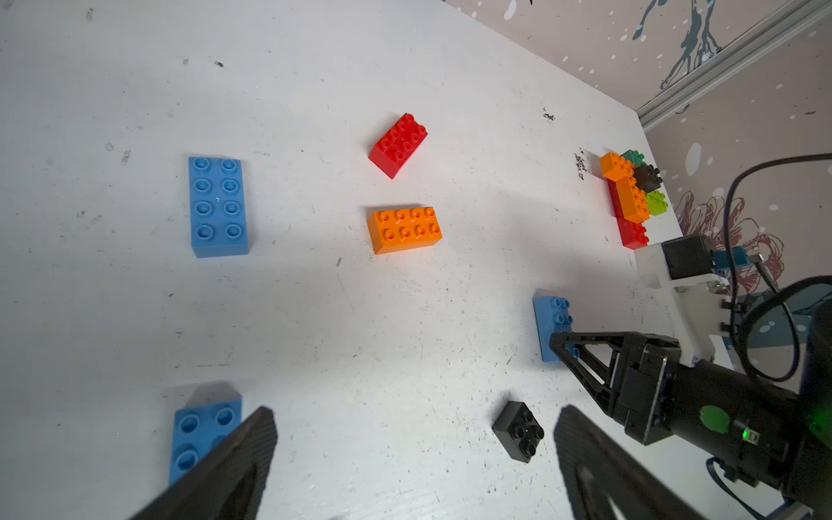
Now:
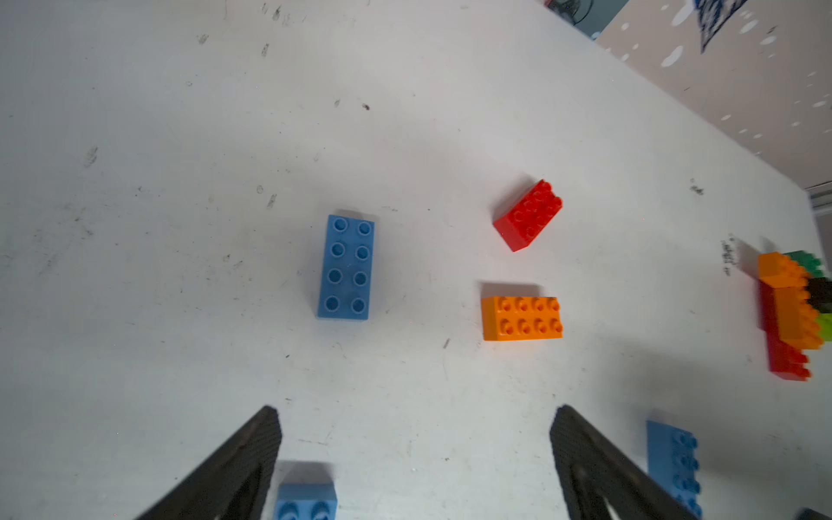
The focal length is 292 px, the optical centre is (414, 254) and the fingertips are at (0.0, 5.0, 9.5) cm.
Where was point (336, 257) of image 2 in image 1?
[202, 192]
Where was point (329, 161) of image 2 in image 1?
[185, 115]
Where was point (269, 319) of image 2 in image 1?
[143, 264]
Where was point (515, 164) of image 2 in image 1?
[381, 105]
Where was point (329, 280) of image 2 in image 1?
[198, 212]
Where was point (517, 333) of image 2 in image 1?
[399, 239]
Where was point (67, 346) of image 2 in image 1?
out of view
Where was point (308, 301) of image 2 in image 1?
[185, 243]
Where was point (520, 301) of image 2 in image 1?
[398, 212]
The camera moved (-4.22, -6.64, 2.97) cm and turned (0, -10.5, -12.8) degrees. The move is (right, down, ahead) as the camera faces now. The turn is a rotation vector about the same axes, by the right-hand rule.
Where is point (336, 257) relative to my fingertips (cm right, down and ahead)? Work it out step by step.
Same point in image 1: (202, 192)
Lens distortion: small
Without the rotation = (202, 192) rotated by (0, 10.5, 12.8) degrees = (291, 163)
Parallax in y = 163 - 257 = -94 px
Pixels from centre = 163 - 254 = -91 px
Depth = (focal length * move down - pixels from centre * move ahead) / parallax = (292 * (-6.64) - (-91) * 2.97) / (-94) = (-1938.88 - (-270.27)) / (-94) = -1668.61 / (-94) = 17.8 cm
Right of the camera = (x - centre x) * depth / focal length = (336 - 414) * 17.8 / 292 = -4.8 cm
Down from the camera = (y - centre y) * depth / focal length = (257 - 254) * 17.8 / 292 = 0.2 cm
Offset = (right, down, depth) - fingertips = (-4.8, 0.2, 17.8) - (0.0, 5.0, 9.5) = (-4.8, -4.8, 8.3) cm
Between the fingers? no
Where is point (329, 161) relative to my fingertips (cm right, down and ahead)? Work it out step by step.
Same point in image 1: (185, 115)
Lens distortion: small
Without the rotation = (185, 115) rotated by (0, 10.5, 12.8) degrees = (292, 93)
Parallax in y = 93 - 161 = -68 px
Pixels from centre = 93 - 254 = -161 px
Depth = (focal length * move down - pixels from centre * move ahead) / parallax = (292 * (-6.64) - (-161) * 2.97) / (-68) = (-1938.88 - (-478.17)) / (-68) = -1460.71 / (-68) = 21.5 cm
Right of the camera ~ -6.3 cm
Down from the camera ~ -6.4 cm
Offset = (right, down, depth) - fingertips = (-6.3, -6.4, 21.5) - (0.0, 5.0, 9.5) = (-6.3, -11.4, 12.0) cm
Between the fingers? no
